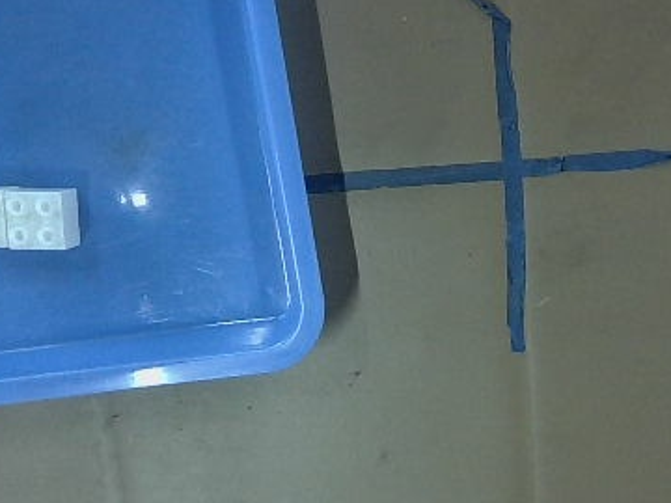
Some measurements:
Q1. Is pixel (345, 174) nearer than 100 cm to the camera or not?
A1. Yes.

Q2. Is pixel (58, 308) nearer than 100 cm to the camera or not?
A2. Yes.

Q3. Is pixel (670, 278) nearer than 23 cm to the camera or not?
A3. No.

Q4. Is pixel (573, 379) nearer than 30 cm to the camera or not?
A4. No.

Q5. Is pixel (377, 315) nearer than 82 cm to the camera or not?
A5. Yes.

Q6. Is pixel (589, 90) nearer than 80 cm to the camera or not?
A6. Yes.

